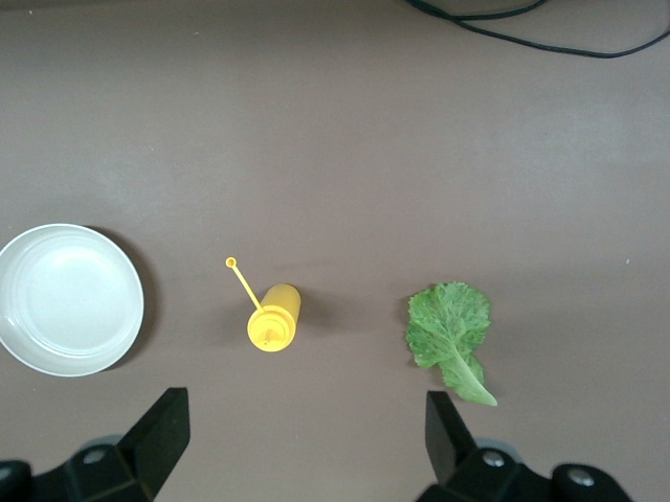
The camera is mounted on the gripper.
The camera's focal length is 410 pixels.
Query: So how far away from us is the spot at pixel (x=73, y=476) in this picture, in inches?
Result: 3.9 in
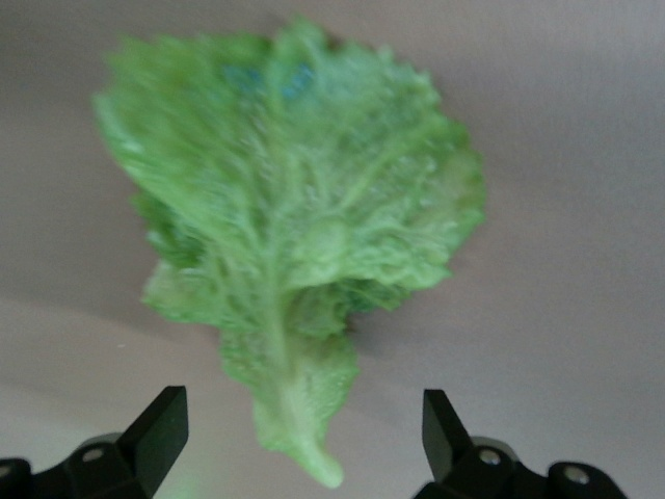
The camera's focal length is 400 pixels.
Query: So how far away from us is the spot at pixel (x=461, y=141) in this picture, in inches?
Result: 4.7 in
